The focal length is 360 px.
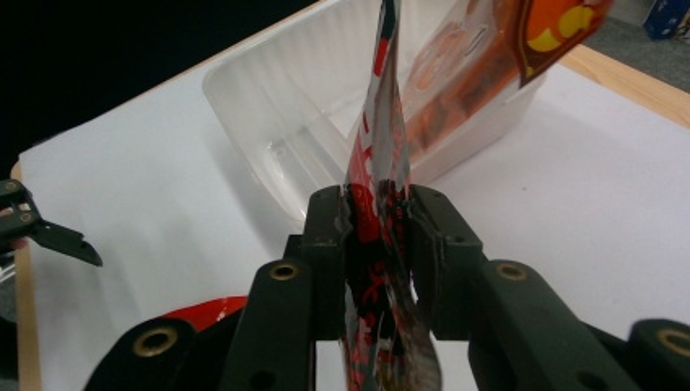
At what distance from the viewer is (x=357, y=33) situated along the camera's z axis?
1.022ft

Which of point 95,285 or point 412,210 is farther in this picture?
point 95,285

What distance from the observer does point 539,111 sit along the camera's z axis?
12.01 inches

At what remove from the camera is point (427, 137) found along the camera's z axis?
9.14 inches

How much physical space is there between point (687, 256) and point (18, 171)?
59.6cm

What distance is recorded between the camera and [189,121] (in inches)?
14.88

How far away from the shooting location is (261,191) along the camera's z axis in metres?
0.31

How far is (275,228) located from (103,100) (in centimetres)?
76.5

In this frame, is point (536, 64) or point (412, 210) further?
point (536, 64)

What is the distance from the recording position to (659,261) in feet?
0.74

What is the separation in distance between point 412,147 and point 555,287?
130 mm

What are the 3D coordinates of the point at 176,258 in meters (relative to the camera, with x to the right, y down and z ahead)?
(-0.137, 0.052, 0.288)

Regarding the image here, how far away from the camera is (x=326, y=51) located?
1.004ft

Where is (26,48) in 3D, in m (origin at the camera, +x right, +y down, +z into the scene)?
(-0.586, -0.271, 0.650)

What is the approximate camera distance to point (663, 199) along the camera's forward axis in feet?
0.81

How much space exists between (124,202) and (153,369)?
0.33 m

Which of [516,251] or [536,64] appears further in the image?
[516,251]
